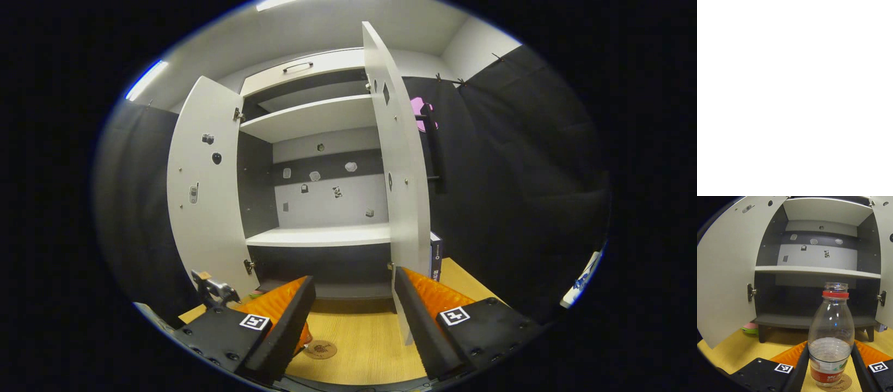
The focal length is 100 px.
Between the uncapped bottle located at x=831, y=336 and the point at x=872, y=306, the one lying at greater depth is the point at x=872, y=306.
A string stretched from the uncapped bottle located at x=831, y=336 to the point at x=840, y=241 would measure 64.7 centimetres.
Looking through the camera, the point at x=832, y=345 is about 9.0 centimetres away.
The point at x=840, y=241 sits 51.6 centimetres from the camera.
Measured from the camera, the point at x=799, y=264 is 58.7 centimetres away.
